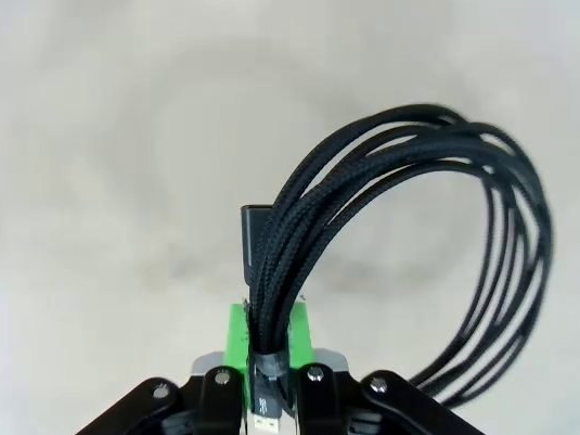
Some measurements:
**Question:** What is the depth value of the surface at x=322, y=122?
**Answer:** 8.8 inches.

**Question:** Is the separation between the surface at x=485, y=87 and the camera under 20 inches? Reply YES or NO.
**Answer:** YES

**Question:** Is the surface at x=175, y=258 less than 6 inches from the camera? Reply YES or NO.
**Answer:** NO

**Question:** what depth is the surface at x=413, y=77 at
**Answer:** Around 8.7 inches.

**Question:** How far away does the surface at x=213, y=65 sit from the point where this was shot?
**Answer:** Estimated at 8.3 inches.

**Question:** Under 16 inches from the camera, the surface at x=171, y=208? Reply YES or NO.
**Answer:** YES

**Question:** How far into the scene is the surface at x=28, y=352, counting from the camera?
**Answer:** I'd estimate 9.6 inches.

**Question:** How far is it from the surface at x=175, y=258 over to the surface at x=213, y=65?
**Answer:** Somewhere around 4.7 inches.

